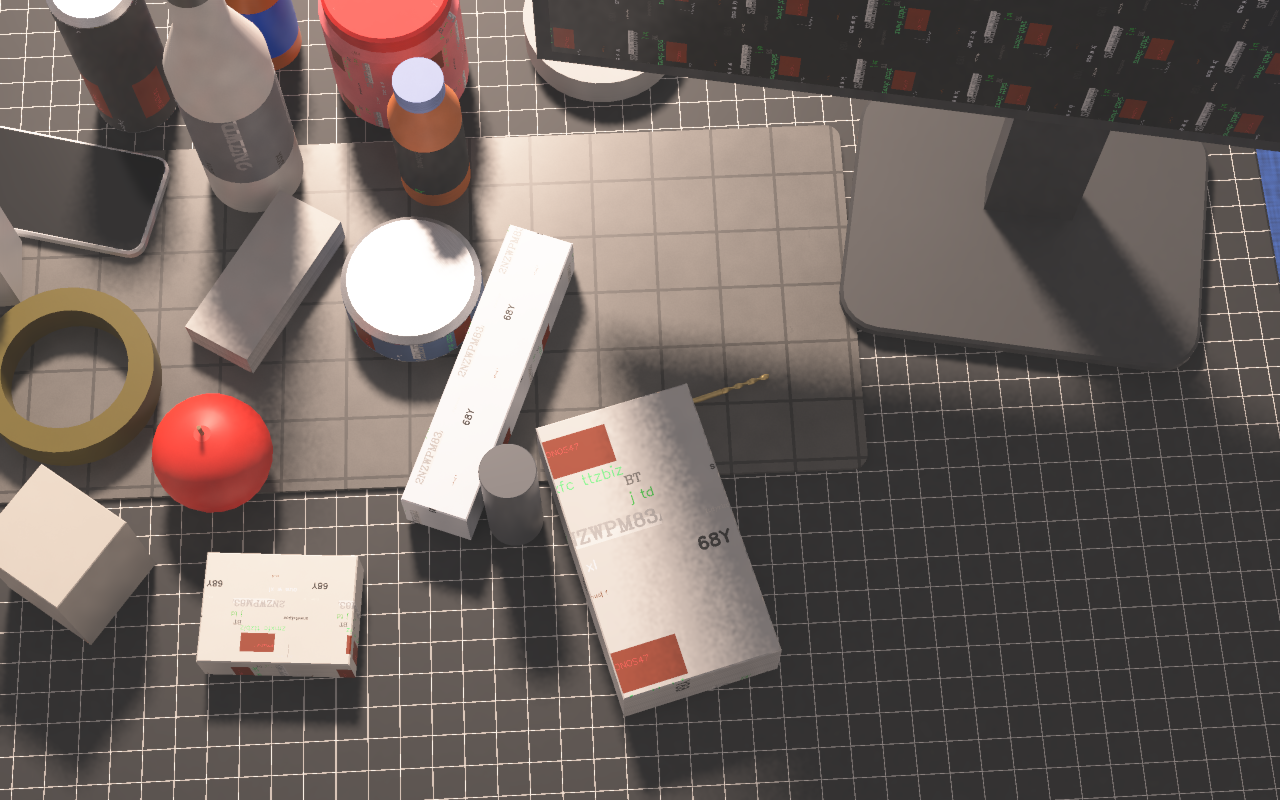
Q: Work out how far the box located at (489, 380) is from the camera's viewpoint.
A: The camera's distance to the box located at (489, 380) comes out to 1.25 metres.
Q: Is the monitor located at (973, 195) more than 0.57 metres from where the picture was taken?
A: Yep.
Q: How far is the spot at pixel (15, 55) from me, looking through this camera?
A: Seen from the camera, the spot at pixel (15, 55) lies at a depth of 1.37 metres.
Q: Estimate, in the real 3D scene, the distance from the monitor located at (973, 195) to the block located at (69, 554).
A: The actual distance between the monitor located at (973, 195) and the block located at (69, 554) is close to 0.58 metres.
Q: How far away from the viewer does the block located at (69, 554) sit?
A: The block located at (69, 554) is at a depth of 1.17 metres.
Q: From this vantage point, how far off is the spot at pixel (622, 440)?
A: In camera coordinates, the spot at pixel (622, 440) has a depth of 1.23 metres.
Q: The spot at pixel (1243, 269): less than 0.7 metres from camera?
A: Nope.
